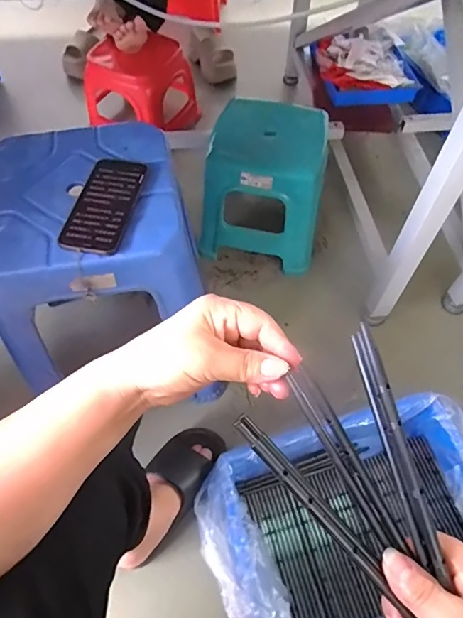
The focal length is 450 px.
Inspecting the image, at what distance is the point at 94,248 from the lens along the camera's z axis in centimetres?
55.7

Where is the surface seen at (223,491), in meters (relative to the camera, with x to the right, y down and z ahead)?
(-0.013, 0.288, 0.705)

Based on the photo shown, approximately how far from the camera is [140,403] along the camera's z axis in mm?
328

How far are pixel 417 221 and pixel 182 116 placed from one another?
0.829 m

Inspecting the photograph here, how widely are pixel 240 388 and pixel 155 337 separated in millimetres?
605

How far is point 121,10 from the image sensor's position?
1008 millimetres

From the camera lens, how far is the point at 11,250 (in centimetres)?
56.2

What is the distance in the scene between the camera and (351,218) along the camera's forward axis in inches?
43.18

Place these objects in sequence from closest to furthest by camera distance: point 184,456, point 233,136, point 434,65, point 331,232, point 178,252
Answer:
point 178,252
point 184,456
point 233,136
point 331,232
point 434,65

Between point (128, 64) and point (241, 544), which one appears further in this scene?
point (128, 64)

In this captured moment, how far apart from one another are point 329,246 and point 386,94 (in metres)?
0.441

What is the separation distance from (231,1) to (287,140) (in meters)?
1.145

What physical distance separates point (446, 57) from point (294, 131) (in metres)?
0.740

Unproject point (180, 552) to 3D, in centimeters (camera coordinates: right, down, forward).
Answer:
(-8.8, 41.7, 76.3)

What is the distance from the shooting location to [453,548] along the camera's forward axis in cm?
28.4

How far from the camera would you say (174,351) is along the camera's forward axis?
31.2cm

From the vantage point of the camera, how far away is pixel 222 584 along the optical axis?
25.15 inches

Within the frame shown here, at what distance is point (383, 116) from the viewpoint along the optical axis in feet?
3.910

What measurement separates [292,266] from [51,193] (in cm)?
57.8

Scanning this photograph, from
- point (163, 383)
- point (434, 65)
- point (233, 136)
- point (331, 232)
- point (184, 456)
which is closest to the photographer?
point (163, 383)

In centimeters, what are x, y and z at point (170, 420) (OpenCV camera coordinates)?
(-12.4, 22.8, 91.0)

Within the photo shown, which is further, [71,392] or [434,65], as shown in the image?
[434,65]

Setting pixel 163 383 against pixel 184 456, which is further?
pixel 184 456
